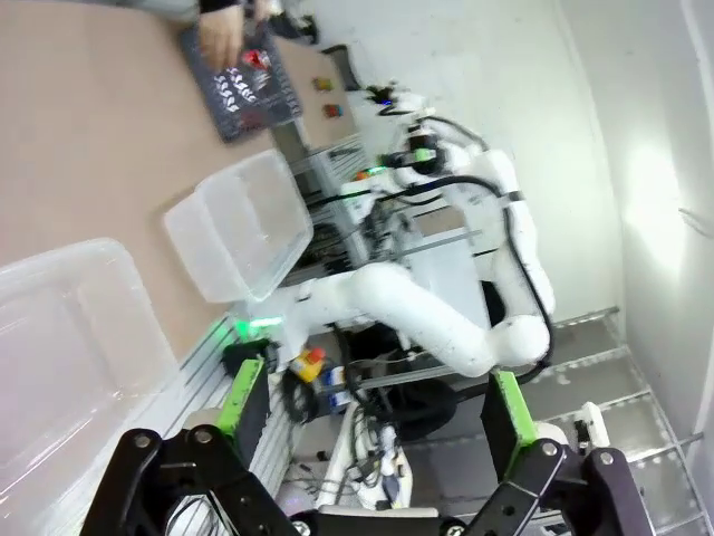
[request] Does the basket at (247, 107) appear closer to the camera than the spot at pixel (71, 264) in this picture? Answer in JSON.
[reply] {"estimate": false}
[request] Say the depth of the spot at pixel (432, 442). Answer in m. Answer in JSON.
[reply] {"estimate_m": 3.16}
